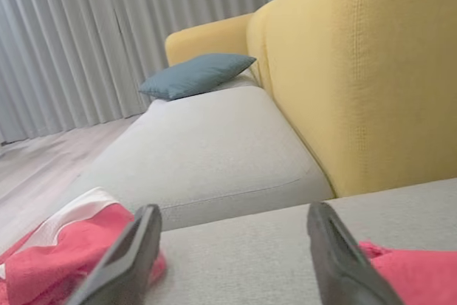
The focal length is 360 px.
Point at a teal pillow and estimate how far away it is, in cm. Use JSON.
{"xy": [190, 77], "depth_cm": 166.2}
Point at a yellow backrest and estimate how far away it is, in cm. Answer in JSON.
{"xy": [410, 46], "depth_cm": 46.7}
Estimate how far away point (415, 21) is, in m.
0.456
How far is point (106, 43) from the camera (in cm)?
352.5
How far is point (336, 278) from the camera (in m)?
0.080
